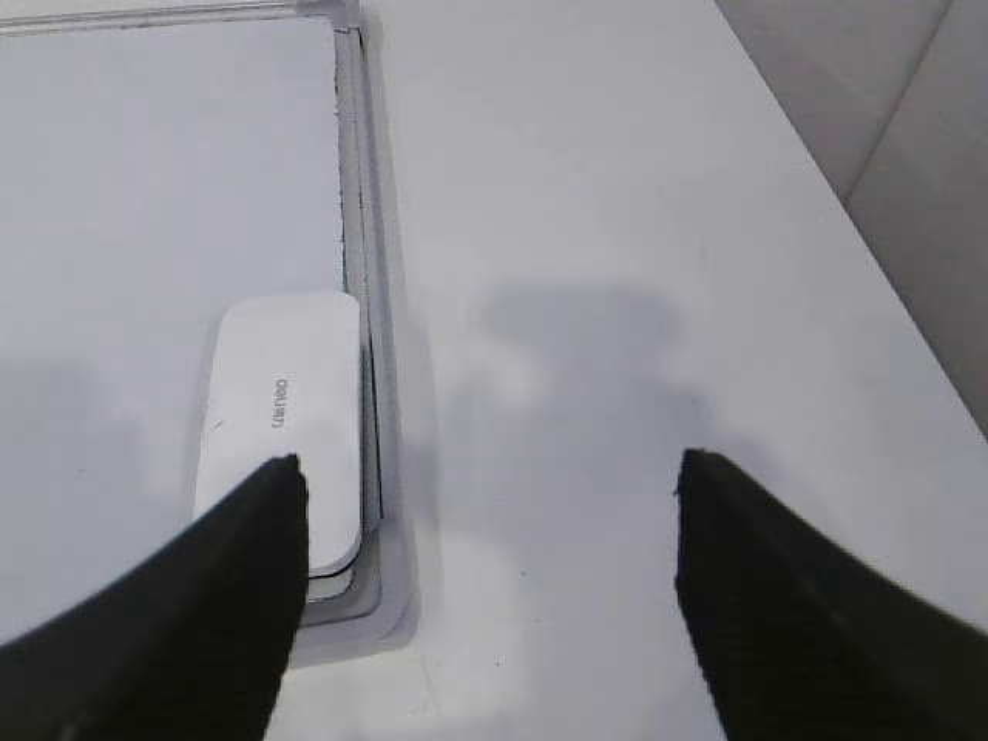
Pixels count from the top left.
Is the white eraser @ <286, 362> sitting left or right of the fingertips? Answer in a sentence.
For alignment with the white eraser @ <286, 362>, the direction of travel is left.

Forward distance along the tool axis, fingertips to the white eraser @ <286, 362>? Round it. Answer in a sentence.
Projected onto the approach axis, the distance from the fingertips to the white eraser @ <286, 362> comes to 19 centimeters.

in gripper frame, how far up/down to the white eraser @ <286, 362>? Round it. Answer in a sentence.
The TCP, moving up or down in the gripper's own frame to center on the white eraser @ <286, 362>, needs to go 7 centimeters down.

